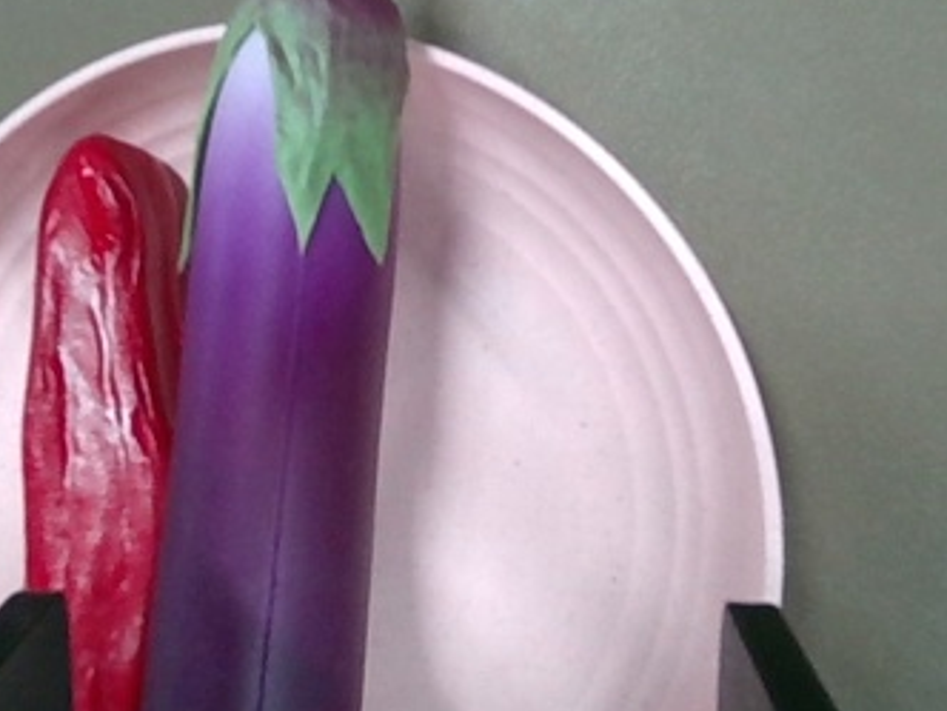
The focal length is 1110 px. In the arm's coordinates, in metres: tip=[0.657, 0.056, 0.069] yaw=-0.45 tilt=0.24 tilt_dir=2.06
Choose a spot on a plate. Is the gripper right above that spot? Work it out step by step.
Plate: at (580, 489)
Going straight down, the gripper lands at: (479, 559)
Error right in the picture ≈ 0.022 m
Error up in the picture ≈ 0.015 m
Picture right, in the arm's axes = (cos(yaw), sin(yaw)) = (cos(-0.45), sin(-0.45)) = (0.900, -0.435)
Picture up, in the arm's axes = (-sin(yaw), cos(yaw)) = (0.435, 0.900)
Move = error right · picture right + error up · picture up = 0.022 · (0.900, -0.435) + 0.015 · (0.435, 0.900) = (0.026, 0.004) m
Goal = tip + move = (0.657, 0.056) + (0.026, 0.004) = (0.683, 0.060) m
Length of the move = √(0.026² + 0.004²) = 0.026 m
Lined up (within 0.02 m)? 0.026 ≥ 0.02, so no
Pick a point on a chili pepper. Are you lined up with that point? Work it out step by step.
Chili pepper: at (109, 221)
Going straight down, the gripper lands at: (479, 559)
Error right in the picture ≈ -0.069 m
Error up in the picture ≈ 0.071 m
Picture right, in the arm's axes = (cos(yaw), sin(yaw)) = (cos(-0.45), sin(-0.45)) = (0.900, -0.435)
Picture up, in the arm's axes = (-sin(yaw), cos(yaw)) = (0.435, 0.900)
Move = error right · picture right + error up · picture up = -0.069 · (0.900, -0.435) + 0.071 · (0.435, 0.900) = (-0.031, 0.094) m
Goal = tip + move = (0.657, 0.056) + (-0.031, 0.094) = (0.626, 0.150) m
Length of the move = √((-0.031)² + 0.094²) = 0.099 m
Lined up (within 0.02 m)? 0.099 ≥ 0.02, so no
